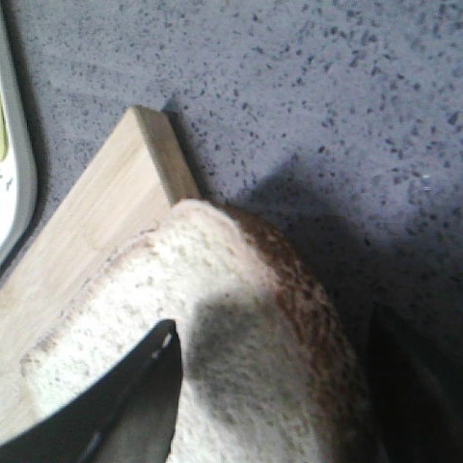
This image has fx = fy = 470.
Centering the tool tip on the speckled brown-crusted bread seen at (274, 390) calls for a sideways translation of 0.2 centimeters to the left.
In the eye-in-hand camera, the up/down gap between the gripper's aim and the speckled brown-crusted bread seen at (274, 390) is 0.4 centimeters down.
